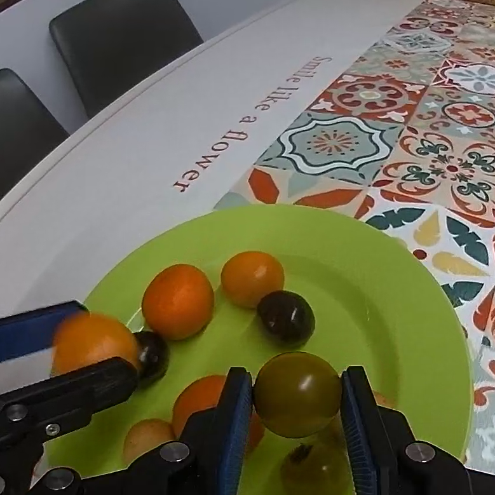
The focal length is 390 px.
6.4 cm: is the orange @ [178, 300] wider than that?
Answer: No.
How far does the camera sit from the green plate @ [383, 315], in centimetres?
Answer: I'd estimate 19.2 cm.
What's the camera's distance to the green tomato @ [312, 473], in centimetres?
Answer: Around 13.6 cm.
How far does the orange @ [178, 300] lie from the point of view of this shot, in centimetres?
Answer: The camera is 19.0 cm from the orange @ [178, 300].
